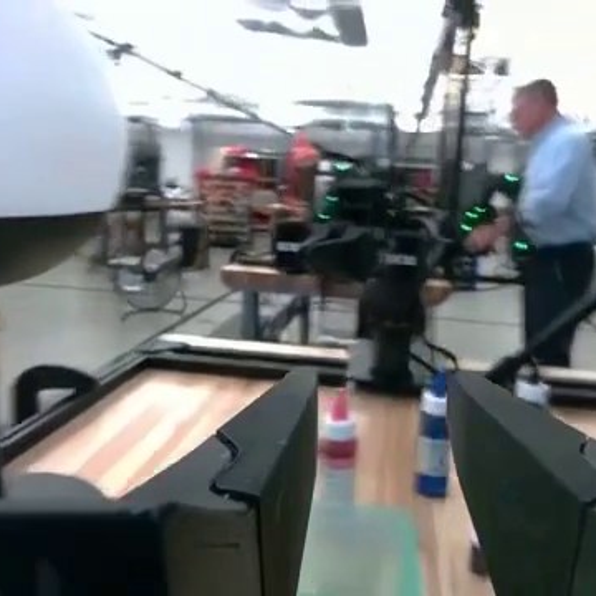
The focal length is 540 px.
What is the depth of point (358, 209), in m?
0.608
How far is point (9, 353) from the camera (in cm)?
352.1
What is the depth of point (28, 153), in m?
0.277
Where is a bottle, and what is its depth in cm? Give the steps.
Location: (432, 449)
Opposite edges: (430, 497), (439, 371)
Span in pixels = √((439 - 430)² + (497 - 371)²) = 126 px
Physical span ≈ 12.0 cm
Depth = focal length × physical span / span in pixels = 540 × 12.0 / 126 = 51.4 cm
